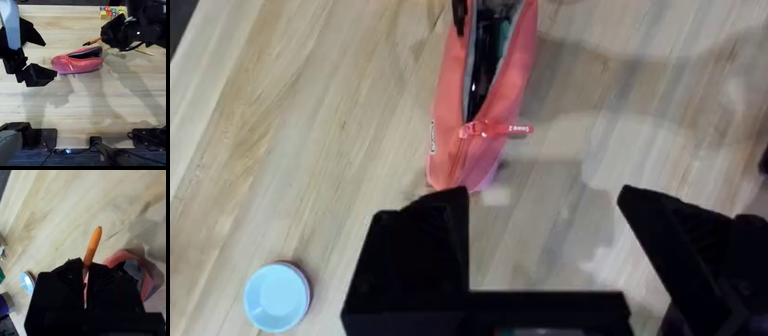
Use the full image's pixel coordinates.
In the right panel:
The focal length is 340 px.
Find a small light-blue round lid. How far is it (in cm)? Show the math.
Location: (276, 298)
Edges: (243, 296), (311, 296)
Span in the image = 311 − 243 = 68 px
True span ≈ 8.6 cm
Distance = focal length × true span / span in the image = 340 × 8.6 / 68 = 43.0 cm
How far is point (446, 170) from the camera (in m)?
0.344
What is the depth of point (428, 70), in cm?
42.2
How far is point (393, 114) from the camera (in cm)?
42.3
